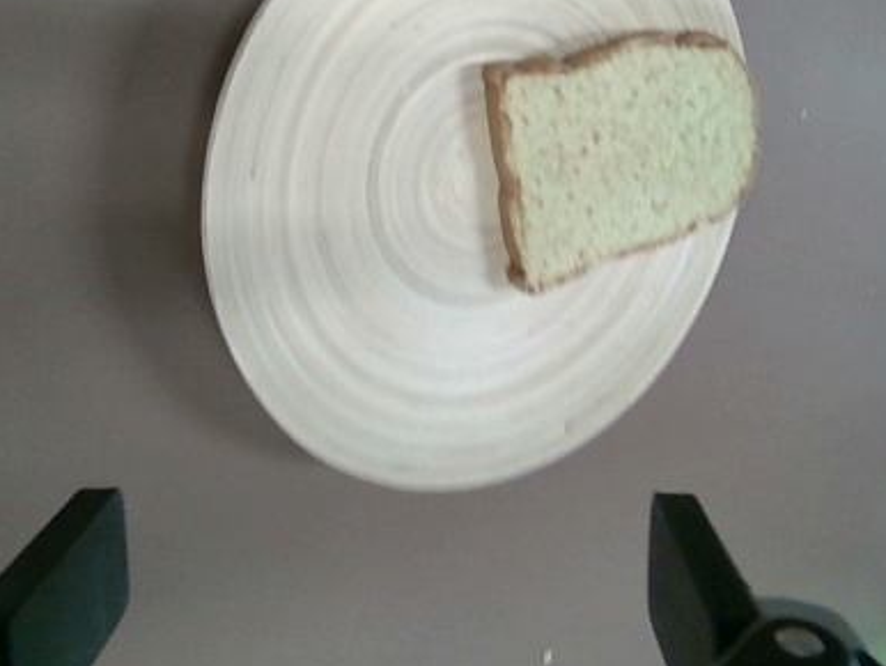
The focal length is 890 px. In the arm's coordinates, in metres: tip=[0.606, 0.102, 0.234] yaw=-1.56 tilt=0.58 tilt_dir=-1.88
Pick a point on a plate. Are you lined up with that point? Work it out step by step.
Plate: pixel (356, 200)
Where the gripper would land: (104, 237)
Gap right in the image ≈ 0.109 m
Gap up in the image ≈ 0.001 m
Image right, in the arm's axes = (cos(yaw), sin(yaw)) = (cos(-1.56), sin(-1.56)) = (0.011, -1.000)
Image up, in the arm's axes = (-sin(yaw), cos(yaw)) = (1.000, 0.011)
Move = gap right × image right + gap up × image up = 0.109 × (0.011, -1.000) + 0.001 × (1.000, 0.011) = (0.002, -0.109) m
Goal = tip + move = (0.606, 0.102) + (0.002, -0.109) = (0.608, -0.007) m
Length of the move = √(0.002² + (-0.109)²) = 0.109 m
Lined up (within 0.02 m)? 0.109 ≥ 0.02, so no
